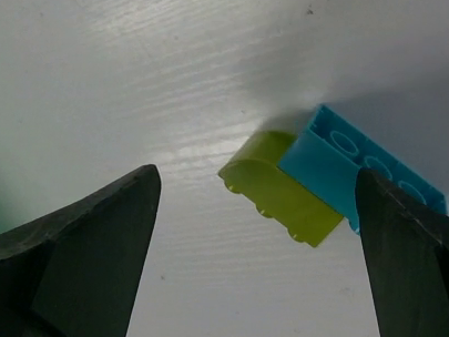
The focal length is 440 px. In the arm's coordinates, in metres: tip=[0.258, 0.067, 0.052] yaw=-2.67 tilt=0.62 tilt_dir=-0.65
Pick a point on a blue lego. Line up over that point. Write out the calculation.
Blue lego: pixel (325, 159)
Where the gripper would land: (267, 163)
Error right in the image ≈ 0.021 m
Error up in the image ≈ 0.004 m
Image right, in the arm's axes = (cos(yaw), sin(yaw)) = (cos(-2.67), sin(-2.67)) = (-0.891, -0.454)
Image up, in the arm's axes = (-sin(yaw), cos(yaw)) = (0.454, -0.891)
Move = error right * image right + error up * image up = 0.021 * (-0.891, -0.454) + 0.004 * (0.454, -0.891) = (-0.017, -0.013) m
New position = tip + move = (0.258, 0.067) + (-0.017, -0.013) = (0.241, 0.054) m
Distance to move = sqrt((-0.017)^2 + (-0.013)^2) = 0.021 m
Lined up before moving (within 0.02 m)? 0.021 >= 0.02, so no
